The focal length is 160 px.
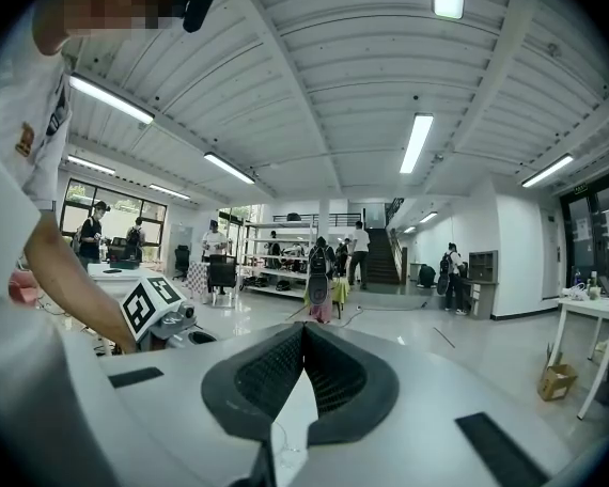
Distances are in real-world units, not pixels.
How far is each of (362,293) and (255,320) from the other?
2434 millimetres

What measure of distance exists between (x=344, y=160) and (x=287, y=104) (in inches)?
59.35

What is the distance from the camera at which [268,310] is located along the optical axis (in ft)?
9.540

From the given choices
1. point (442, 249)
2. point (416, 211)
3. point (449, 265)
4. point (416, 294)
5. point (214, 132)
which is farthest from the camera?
point (416, 211)

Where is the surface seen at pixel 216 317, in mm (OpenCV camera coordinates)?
(-1435, 1215, 2310)

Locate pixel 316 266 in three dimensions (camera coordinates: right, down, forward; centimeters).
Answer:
(17.6, 32.9, 228.5)

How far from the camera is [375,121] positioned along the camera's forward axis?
175.1cm

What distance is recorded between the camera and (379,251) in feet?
17.115

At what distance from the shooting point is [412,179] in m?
3.011

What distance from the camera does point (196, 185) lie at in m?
3.837

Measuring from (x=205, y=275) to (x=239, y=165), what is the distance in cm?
228.6

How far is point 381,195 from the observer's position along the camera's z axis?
11.533ft

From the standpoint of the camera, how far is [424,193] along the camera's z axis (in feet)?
10.256

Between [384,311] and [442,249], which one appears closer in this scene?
[384,311]

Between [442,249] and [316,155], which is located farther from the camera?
[442,249]

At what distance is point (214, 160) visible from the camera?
224.0cm

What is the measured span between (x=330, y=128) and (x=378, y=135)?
72.2cm

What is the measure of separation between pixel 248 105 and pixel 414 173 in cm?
319.3

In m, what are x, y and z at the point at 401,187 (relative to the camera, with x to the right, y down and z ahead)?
(2.271, -1.316, 3.350)

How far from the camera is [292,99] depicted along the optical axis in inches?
60.92

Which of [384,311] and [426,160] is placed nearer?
[426,160]

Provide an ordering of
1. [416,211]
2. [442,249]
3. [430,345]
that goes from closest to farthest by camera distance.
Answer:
[430,345], [442,249], [416,211]

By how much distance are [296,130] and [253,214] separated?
3672 millimetres
